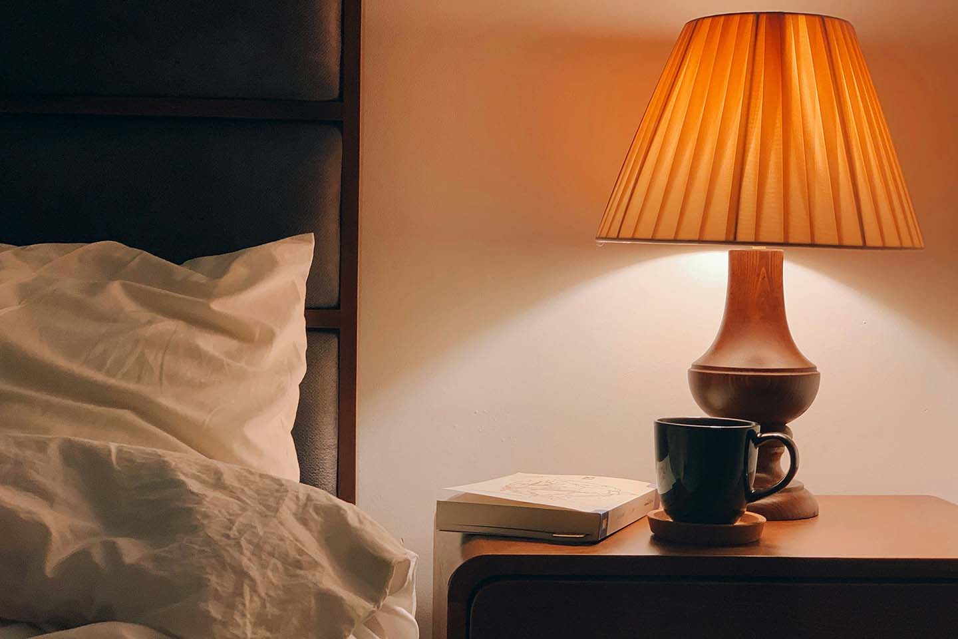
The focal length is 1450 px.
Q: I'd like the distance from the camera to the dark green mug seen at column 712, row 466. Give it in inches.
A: 47 in
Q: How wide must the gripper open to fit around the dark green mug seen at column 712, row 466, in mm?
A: 118 mm
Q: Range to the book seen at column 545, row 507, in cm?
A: 123 cm
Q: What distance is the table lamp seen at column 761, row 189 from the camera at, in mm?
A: 1281 mm
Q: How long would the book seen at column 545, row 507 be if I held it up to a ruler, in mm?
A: 190 mm
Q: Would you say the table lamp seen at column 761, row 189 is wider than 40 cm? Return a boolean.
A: false
